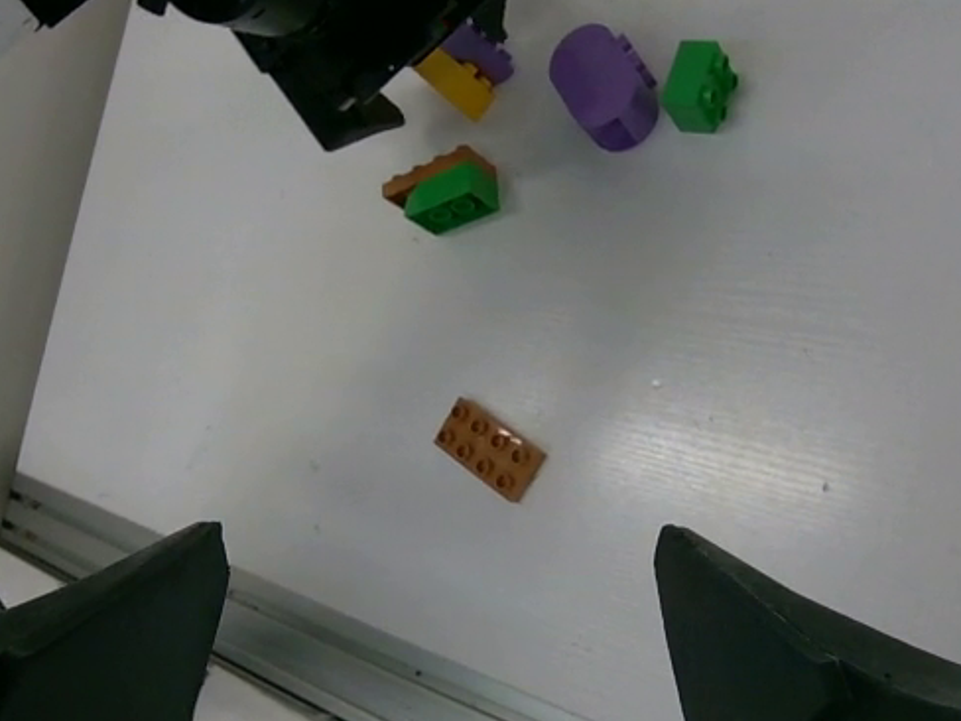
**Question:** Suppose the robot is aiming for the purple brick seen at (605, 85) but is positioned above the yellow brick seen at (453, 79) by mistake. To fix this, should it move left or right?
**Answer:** right

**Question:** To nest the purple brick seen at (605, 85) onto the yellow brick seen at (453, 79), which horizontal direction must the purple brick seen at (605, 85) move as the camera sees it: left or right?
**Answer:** left

